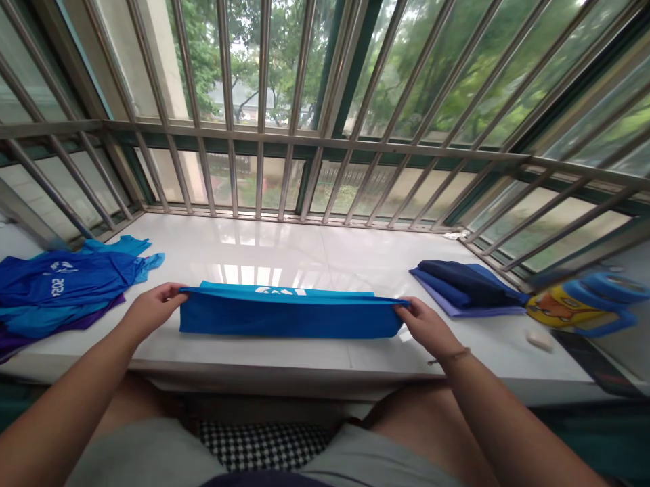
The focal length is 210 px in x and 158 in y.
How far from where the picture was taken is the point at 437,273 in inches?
28.99

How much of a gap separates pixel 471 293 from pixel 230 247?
39.50 inches

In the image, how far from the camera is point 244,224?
0.926 meters

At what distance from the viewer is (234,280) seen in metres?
1.407

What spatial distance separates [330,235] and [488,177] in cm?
67.4

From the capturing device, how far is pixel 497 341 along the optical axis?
2.160 ft

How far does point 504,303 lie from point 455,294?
0.537 ft

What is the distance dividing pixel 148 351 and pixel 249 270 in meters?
0.920

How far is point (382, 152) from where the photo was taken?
741mm

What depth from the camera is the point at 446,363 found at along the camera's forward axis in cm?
42.8

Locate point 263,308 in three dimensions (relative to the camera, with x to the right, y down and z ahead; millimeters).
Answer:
(-131, 178, 427)

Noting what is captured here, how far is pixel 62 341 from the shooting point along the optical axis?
0.345 m

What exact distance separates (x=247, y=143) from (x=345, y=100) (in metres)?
0.354

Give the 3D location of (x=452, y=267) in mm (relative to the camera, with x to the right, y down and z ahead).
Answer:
(379, 96, 754)

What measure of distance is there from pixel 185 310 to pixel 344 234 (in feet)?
2.497

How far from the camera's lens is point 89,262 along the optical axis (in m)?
0.478

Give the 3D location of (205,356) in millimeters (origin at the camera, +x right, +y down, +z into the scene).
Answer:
(-251, 312, 408)

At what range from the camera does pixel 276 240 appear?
3.491ft
